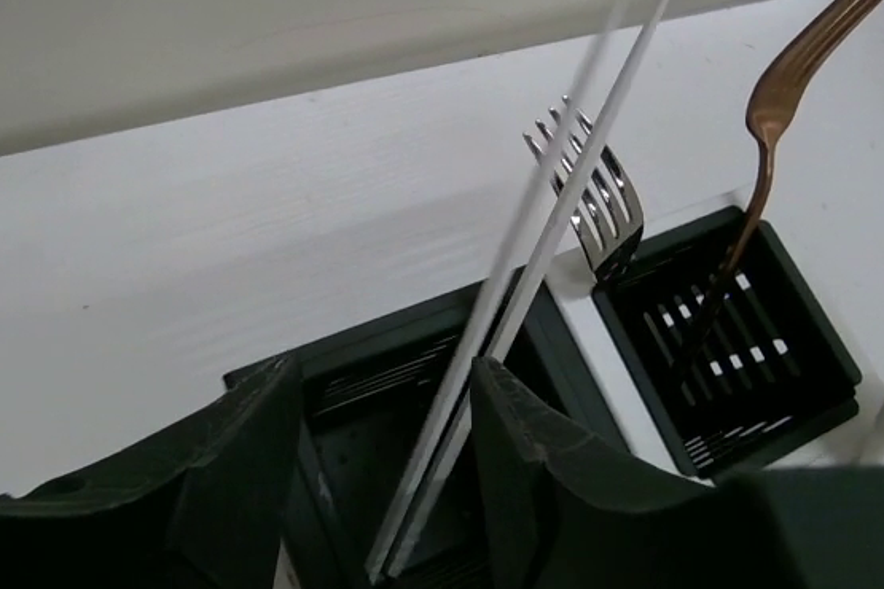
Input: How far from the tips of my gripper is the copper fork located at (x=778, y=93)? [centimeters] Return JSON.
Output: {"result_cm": 16.7}
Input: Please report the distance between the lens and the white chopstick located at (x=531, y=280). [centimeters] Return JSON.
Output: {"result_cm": 20.3}
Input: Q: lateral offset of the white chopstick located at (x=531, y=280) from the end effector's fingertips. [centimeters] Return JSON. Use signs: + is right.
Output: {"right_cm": 4.7}
